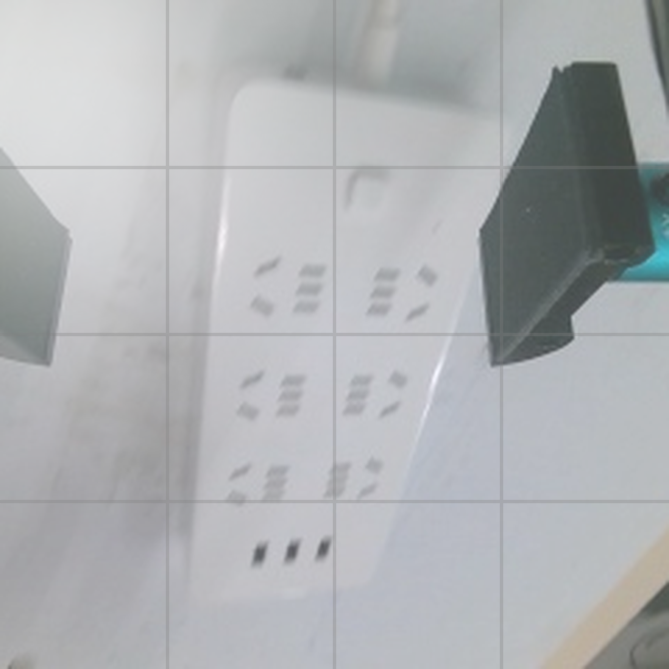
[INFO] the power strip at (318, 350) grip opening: 8.6 cm
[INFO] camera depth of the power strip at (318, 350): 20.7 cm
